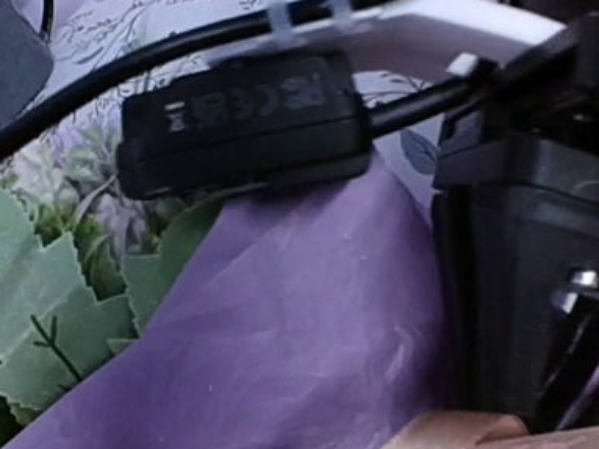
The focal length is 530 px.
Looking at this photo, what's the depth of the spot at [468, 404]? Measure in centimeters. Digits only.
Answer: 11.7
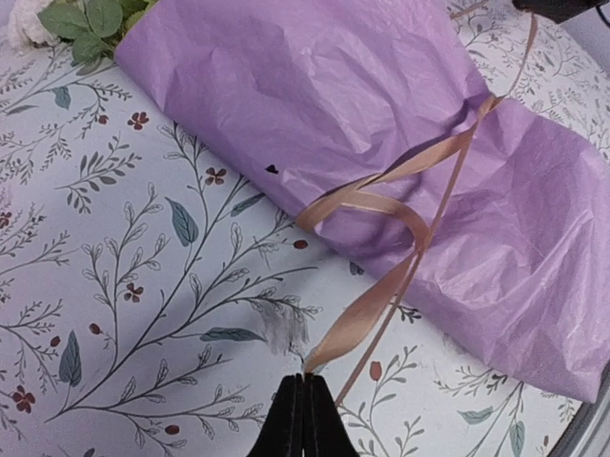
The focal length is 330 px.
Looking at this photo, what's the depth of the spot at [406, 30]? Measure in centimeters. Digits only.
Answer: 17.0
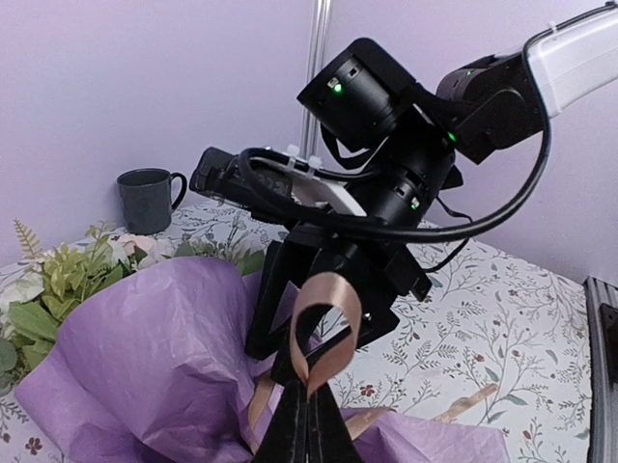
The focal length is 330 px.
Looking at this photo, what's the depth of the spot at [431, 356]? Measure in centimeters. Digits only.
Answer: 31.8
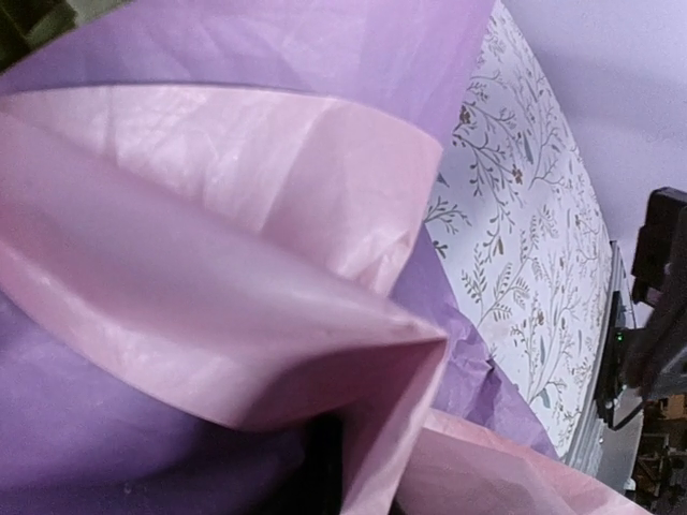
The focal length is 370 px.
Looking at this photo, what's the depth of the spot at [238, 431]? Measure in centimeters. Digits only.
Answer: 8.9
